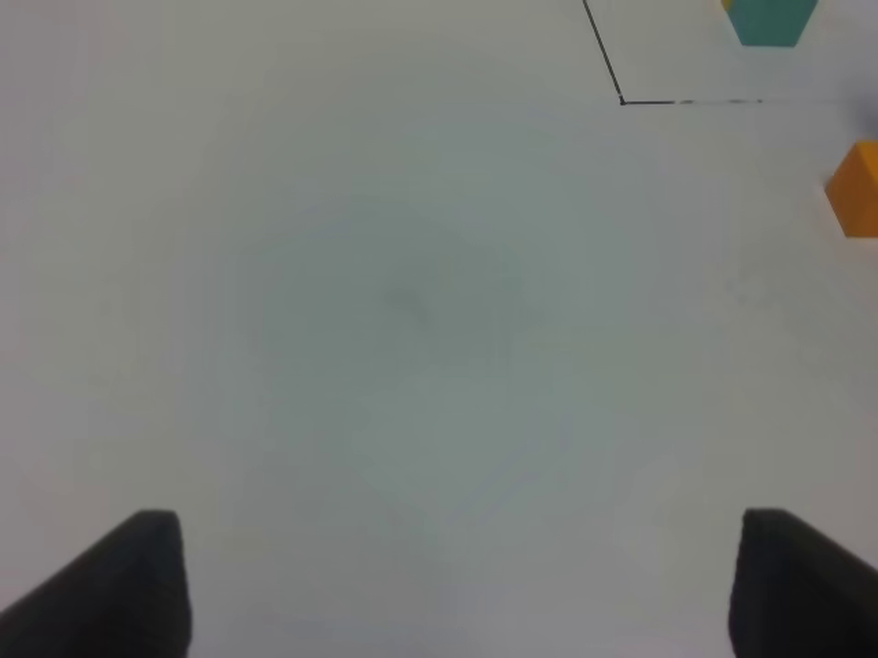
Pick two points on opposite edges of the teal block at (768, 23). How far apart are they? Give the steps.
Actual size ≈ 5.0 cm
Endpoints: (731, 23), (807, 23)
Size in the image = 807 - 731 = 76 px
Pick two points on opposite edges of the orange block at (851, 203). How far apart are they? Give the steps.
Actual size ≈ 4.9 cm
Endpoints: (851, 150), (851, 236)
Size in the image = 236 - 150 = 86 px
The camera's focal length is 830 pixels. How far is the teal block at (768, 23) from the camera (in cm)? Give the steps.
Depth = focal length · actual size / size in the image = 830 · 5.0 / 76 = 54.6 cm
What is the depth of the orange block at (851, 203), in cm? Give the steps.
Depth = focal length · actual size / size in the image = 830 · 4.9 / 86 = 47.3 cm
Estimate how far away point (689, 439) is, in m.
0.401
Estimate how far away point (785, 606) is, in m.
0.107
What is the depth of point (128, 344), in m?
0.402
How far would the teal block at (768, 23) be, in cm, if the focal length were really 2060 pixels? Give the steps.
Depth = focal length · actual size / size in the image = 2060 · 5.0 / 76 = 135.5 cm
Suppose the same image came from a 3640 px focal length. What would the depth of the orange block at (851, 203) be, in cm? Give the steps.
Depth = focal length · actual size / size in the image = 3640 · 4.9 / 86 = 207.4 cm
